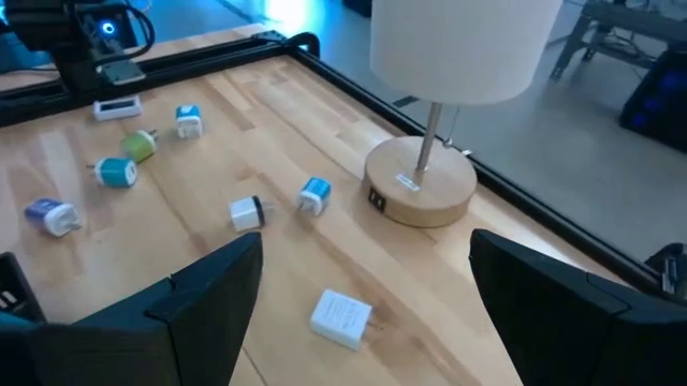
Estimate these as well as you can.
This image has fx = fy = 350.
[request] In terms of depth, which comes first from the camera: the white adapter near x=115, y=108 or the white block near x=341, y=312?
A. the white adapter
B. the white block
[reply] B
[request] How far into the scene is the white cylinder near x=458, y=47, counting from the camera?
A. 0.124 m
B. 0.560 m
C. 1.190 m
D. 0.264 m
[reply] D
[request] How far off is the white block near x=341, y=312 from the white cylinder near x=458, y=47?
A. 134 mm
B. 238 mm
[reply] B
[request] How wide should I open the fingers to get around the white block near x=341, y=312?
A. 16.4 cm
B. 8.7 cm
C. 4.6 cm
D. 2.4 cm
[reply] C
